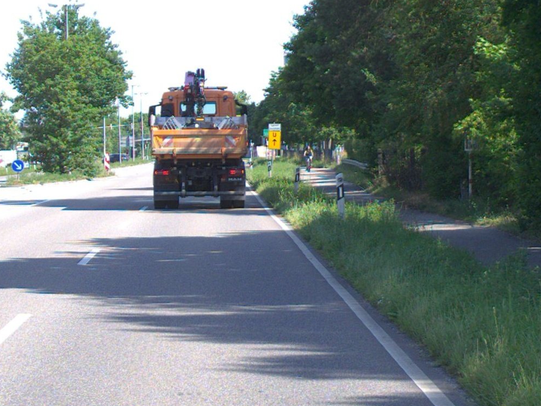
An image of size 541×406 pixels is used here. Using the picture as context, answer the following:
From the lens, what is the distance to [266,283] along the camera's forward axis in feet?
68.9

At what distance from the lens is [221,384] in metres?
12.0

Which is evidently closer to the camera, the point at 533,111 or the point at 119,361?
the point at 119,361

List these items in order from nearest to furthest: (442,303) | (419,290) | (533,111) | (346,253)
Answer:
(442,303) < (419,290) < (346,253) < (533,111)

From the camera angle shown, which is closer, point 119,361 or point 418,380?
point 418,380

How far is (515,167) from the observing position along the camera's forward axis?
131ft

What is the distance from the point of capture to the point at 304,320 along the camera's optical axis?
16656 mm

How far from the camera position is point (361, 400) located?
36.7 ft

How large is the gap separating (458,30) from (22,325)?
30.0 meters

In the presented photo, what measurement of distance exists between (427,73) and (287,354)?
31.9 m

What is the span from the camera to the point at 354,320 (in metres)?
16.5

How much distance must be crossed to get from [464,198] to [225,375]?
31.5 metres

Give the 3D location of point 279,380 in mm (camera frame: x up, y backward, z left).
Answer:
(-1154, -12199, -55)

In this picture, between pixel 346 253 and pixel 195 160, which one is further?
pixel 195 160

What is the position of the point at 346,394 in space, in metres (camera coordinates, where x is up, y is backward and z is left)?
(-1.18, -11.58, -0.47)

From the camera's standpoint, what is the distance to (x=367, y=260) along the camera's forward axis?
885 inches

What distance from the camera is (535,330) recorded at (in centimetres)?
1331

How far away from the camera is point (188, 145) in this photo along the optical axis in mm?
48298

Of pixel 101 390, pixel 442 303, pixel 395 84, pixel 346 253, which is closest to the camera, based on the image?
pixel 101 390

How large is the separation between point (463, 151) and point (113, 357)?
32587 mm

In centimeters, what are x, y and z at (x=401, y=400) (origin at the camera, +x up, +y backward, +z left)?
(-118, -1121, -79)

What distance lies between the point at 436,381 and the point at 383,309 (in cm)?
545

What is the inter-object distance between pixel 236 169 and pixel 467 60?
7974mm
